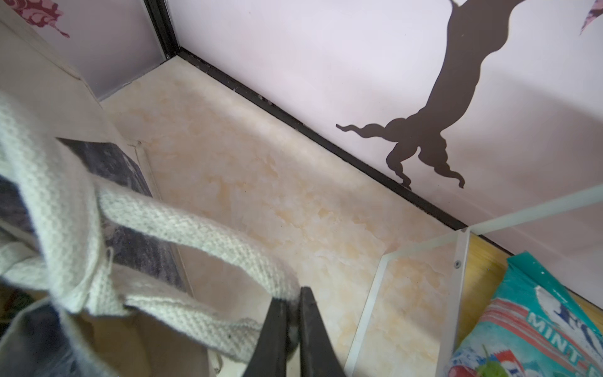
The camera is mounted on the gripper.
camera-to-point (x=267, y=226) distance ... 0.349 m
deeper object, point (x=103, y=64) vs point (x=481, y=194) ... point (x=103, y=64)
distance from point (x=518, y=345) to point (x=474, y=202) ... 0.318 m
